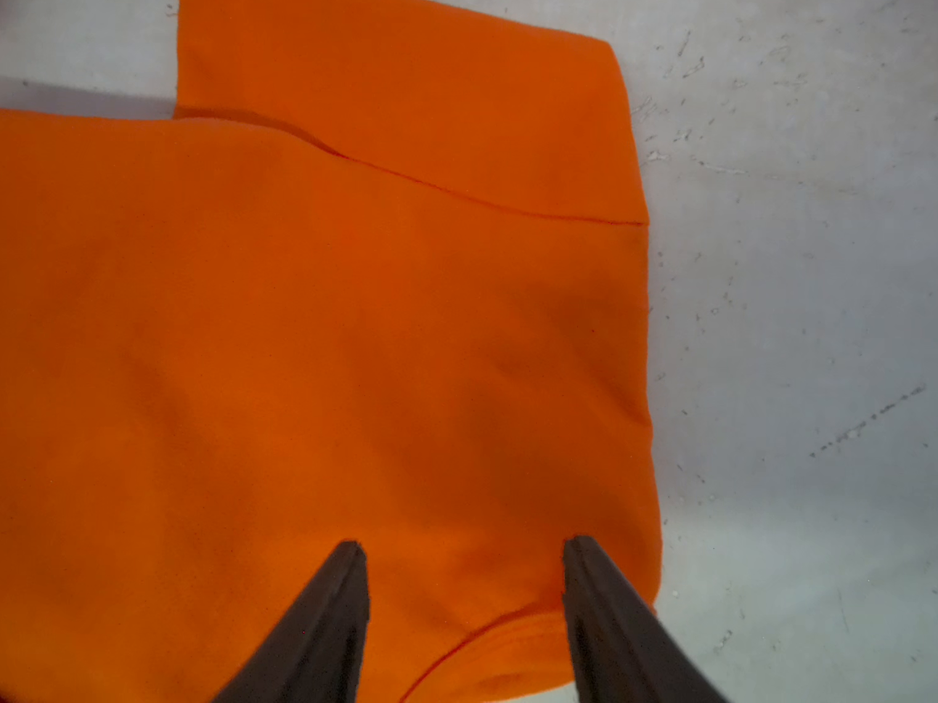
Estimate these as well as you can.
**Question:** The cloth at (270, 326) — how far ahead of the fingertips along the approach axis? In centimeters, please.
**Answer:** 5.7 centimeters

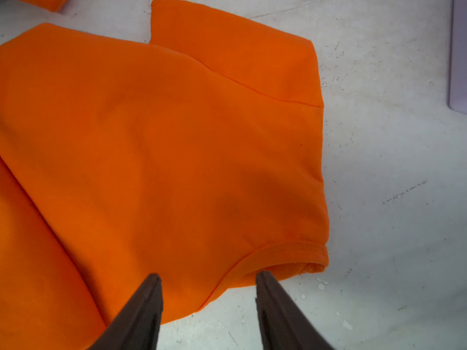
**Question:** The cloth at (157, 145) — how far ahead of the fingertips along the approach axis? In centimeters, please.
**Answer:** 8.4 centimeters

